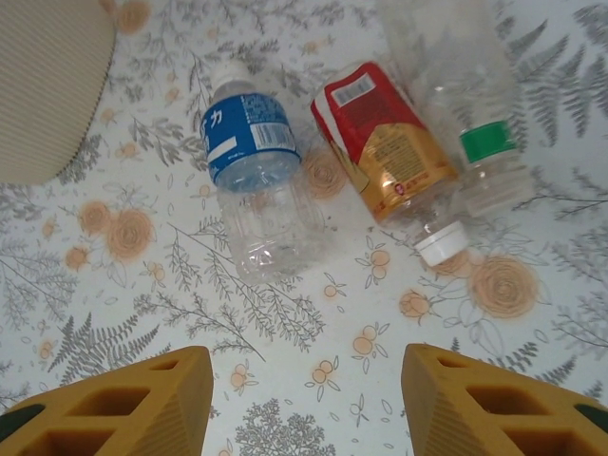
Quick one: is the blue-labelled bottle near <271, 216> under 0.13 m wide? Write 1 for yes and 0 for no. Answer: 1
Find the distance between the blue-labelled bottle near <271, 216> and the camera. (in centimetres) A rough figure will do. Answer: 28 cm
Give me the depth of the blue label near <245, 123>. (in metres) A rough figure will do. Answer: 0.24 m
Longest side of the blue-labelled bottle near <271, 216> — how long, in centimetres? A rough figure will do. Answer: 16 cm
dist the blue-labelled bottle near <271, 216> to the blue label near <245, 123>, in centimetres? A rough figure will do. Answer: 7 cm
